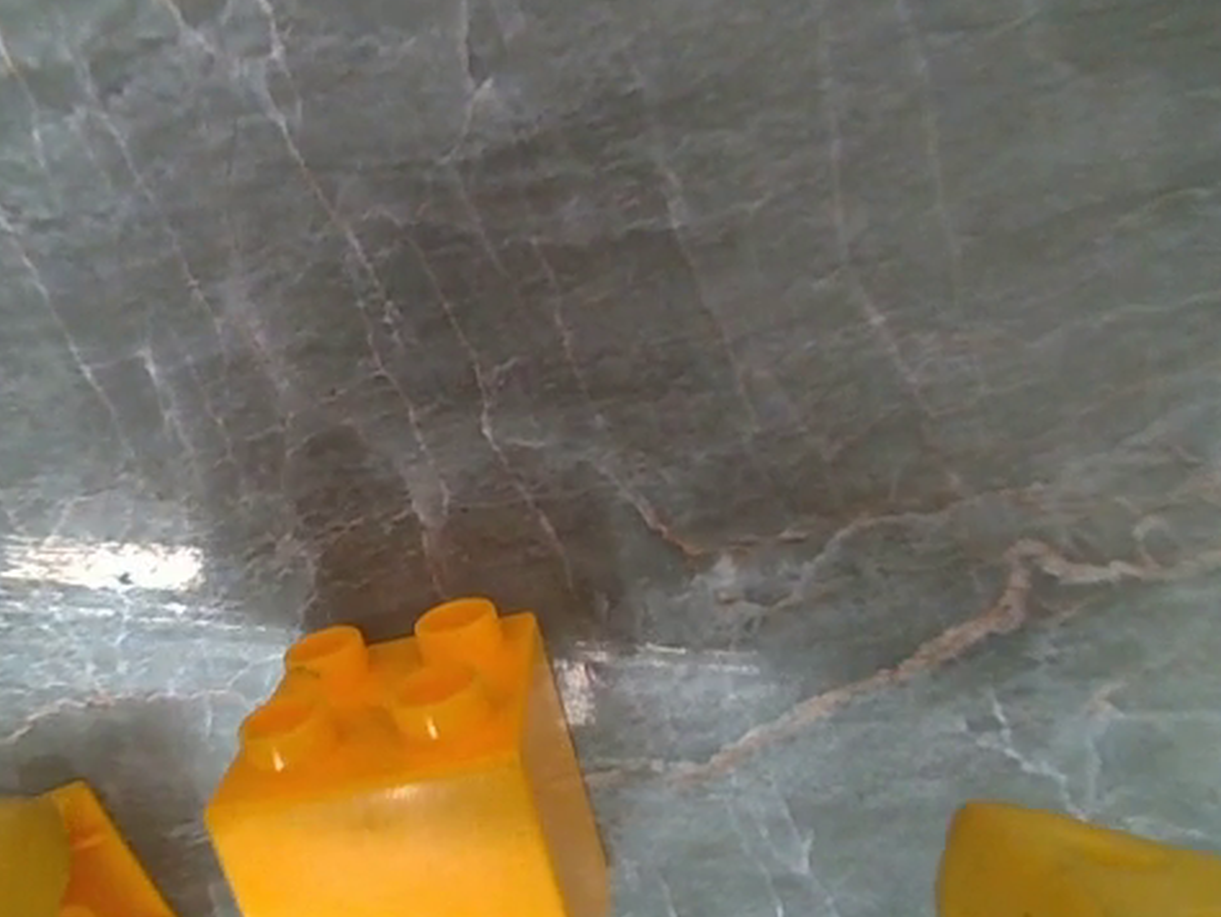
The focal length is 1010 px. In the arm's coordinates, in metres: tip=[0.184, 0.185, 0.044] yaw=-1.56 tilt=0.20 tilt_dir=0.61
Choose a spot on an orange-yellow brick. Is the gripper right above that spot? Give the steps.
Orange-yellow brick: pixel (397, 815)
Where the gripper would land: (507, 844)
Error right in the image ≈ -0.010 m
Error up in the image ≈ 0.003 m
Image right, in the arm's axes = (cos(yaw), sin(yaw)) = (cos(-1.56), sin(-1.56)) = (0.011, -1.000)
Image up, in the arm's axes = (-sin(yaw), cos(yaw)) = (1.000, 0.011)
Move = error right * image right + error up * image up = -0.010 * (0.011, -1.000) + 0.003 * (1.000, 0.011) = (0.003, 0.010) m
Target = tip + move = (0.184, 0.185) + (0.003, 0.010) = (0.187, 0.195) m
Distance to move = sqrt(0.003^2 + 0.010^2) = 0.010 m
Lined up (within 0.02 m)? 0.010 < 0.02, so yes
